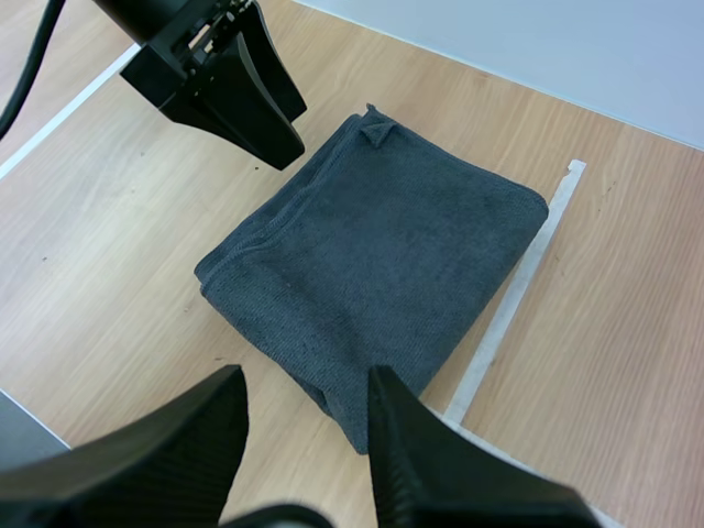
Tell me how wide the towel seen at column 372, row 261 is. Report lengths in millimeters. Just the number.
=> 206
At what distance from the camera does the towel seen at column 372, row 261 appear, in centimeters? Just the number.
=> 31.5
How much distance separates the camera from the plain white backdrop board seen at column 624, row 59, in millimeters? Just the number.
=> 324
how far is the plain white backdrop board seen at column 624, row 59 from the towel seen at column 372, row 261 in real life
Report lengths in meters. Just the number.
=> 0.248
